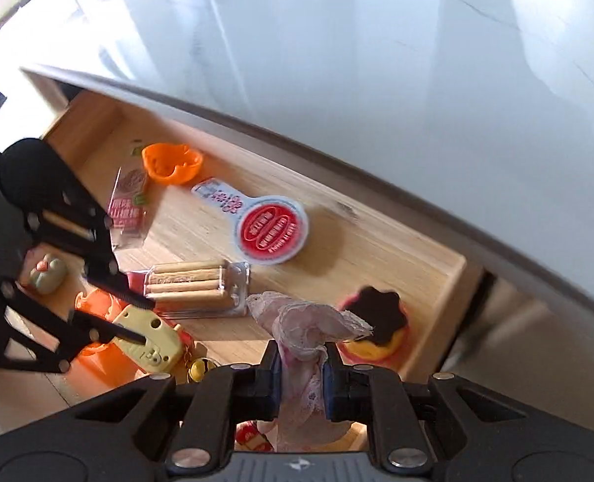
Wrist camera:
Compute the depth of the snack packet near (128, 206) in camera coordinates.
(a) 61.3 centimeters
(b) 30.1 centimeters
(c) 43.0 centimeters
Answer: (b) 30.1 centimeters
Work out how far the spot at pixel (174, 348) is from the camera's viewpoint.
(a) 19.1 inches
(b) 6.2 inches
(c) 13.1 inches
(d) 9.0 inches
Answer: (d) 9.0 inches
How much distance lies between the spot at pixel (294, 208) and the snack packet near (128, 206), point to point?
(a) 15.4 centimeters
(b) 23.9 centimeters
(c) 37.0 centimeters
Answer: (a) 15.4 centimeters
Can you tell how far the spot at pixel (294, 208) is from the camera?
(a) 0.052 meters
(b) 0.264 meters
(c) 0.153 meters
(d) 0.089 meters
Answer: (b) 0.264 meters
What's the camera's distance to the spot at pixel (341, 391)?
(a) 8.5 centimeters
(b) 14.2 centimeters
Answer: (a) 8.5 centimeters
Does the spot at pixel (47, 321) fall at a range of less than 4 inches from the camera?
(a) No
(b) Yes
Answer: (a) No
